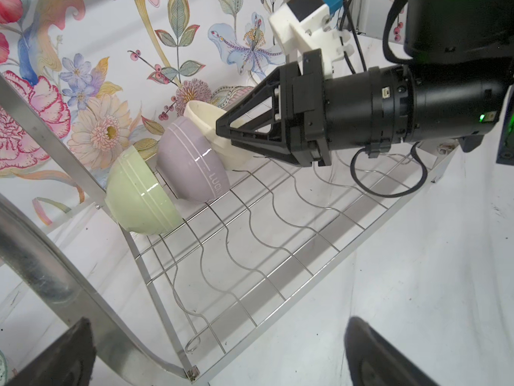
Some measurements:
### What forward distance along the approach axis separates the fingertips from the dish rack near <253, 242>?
22.1 centimetres.

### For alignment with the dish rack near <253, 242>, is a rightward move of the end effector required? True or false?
True.

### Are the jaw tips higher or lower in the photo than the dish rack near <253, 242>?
Lower.

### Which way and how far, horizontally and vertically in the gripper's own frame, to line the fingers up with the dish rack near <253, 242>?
Right by 4.9 centimetres, down by 13.3 centimetres.

